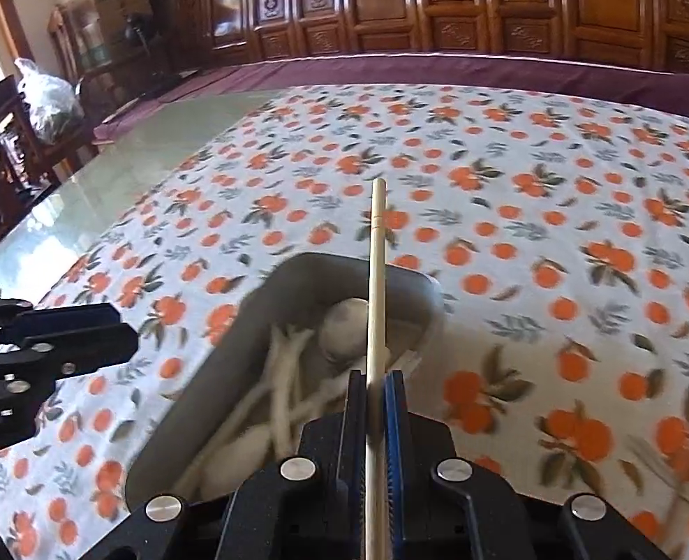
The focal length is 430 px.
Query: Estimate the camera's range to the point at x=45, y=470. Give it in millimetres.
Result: 270
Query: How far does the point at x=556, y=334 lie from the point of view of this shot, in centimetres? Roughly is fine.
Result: 27
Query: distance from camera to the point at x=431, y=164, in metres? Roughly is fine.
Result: 0.45
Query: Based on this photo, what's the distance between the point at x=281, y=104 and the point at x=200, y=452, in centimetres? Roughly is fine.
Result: 63
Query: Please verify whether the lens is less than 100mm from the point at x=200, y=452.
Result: nope
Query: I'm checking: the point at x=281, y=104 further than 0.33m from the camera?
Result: yep
